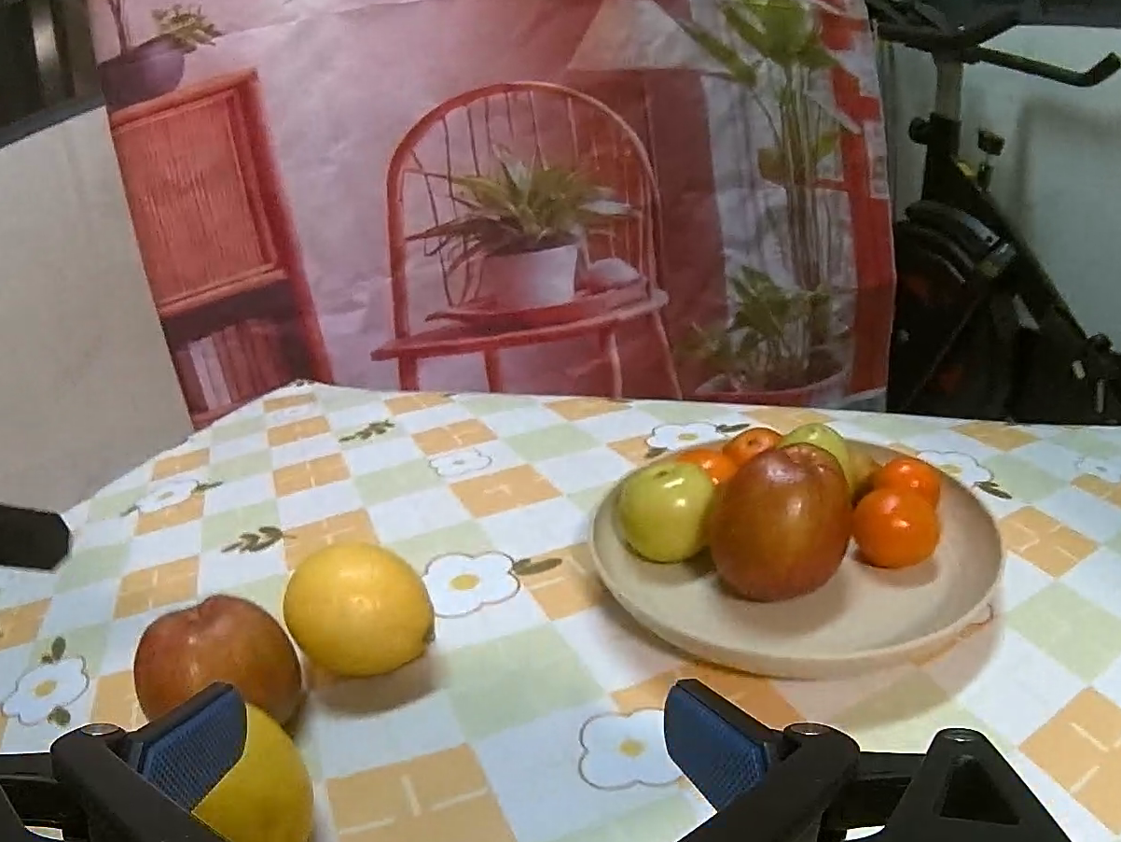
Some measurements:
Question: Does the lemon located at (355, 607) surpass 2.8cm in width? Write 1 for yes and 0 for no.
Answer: 1

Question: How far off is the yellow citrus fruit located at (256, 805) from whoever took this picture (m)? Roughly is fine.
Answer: It's about 0.18m away.

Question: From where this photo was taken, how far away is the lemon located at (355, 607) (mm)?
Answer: Somewhere near 262mm.

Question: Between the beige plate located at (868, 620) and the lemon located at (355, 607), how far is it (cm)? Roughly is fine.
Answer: Just about 21cm.

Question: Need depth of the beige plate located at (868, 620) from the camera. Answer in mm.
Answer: Roughly 247mm.

